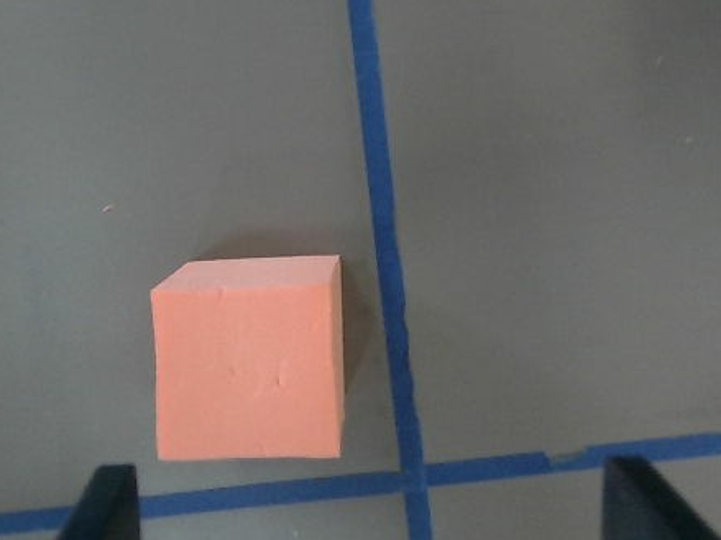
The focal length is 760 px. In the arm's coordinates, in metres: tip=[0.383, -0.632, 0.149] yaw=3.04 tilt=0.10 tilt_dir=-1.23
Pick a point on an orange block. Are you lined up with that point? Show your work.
Orange block: at (248, 330)
Spot straight below the gripper: (358, 340)
Error right in the picture ~ -0.036 m
Error up in the picture ~ 0.015 m
Picture right, in the arm's axes = (cos(yaw), sin(yaw)) = (cos(3.04), sin(3.04)) = (-0.995, 0.101)
Picture up, in the arm's axes = (-sin(yaw), cos(yaw)) = (-0.101, -0.995)
Move = error right * picture right + error up * picture up = -0.036 * (-0.995, 0.101) + 0.015 * (-0.101, -0.995) = (0.034, -0.019) m
Target = tip + move = (0.383, -0.632) + (0.034, -0.019) = (0.417, -0.651) m
Distance to move = sqrt(0.034**2 + (-0.019)**2) = 0.039 m
Lined up (within 0.02 m)? 0.039 >= 0.02, so no
